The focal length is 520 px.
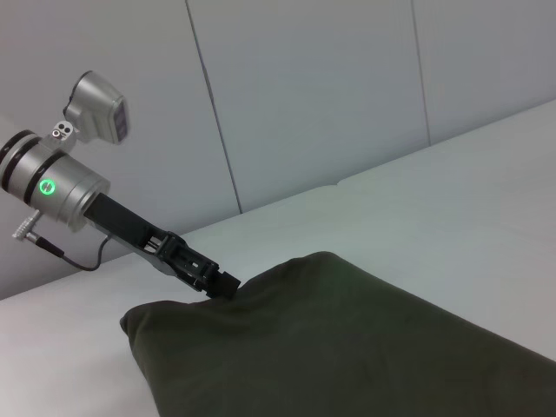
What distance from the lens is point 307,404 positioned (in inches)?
14.29

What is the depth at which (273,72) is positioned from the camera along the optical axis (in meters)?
0.823

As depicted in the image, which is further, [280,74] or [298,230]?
[280,74]

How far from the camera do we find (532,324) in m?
0.396

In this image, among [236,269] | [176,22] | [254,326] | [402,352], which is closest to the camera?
[402,352]

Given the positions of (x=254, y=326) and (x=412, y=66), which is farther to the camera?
(x=412, y=66)

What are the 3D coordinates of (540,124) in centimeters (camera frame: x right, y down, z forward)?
(44.8, -15.0, 92.6)

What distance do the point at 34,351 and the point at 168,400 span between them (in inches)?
8.77

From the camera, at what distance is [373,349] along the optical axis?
0.406m

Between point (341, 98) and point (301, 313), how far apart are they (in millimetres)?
500

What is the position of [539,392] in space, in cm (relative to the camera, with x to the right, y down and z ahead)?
(15.8, 11.3, 32.9)

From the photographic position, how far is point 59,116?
2.348ft

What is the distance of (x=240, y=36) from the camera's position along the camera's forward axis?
0.789m

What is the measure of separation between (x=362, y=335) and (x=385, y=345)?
2.3cm

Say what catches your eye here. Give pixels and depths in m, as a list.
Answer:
- shirt (347, 347): 0.415 m

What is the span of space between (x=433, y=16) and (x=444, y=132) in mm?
207

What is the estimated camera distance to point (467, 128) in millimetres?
1005

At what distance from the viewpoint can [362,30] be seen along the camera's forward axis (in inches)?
34.25
